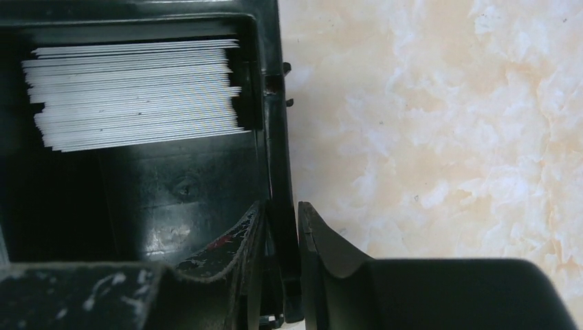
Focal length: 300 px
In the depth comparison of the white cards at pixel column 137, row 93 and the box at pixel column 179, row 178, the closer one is the white cards.
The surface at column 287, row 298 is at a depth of 0.12 m.
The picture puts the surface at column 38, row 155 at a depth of 0.12 m.
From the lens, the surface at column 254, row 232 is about 0.10 m away.
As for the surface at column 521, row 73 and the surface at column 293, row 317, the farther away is the surface at column 521, row 73.
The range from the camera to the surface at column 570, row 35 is 0.22 m.
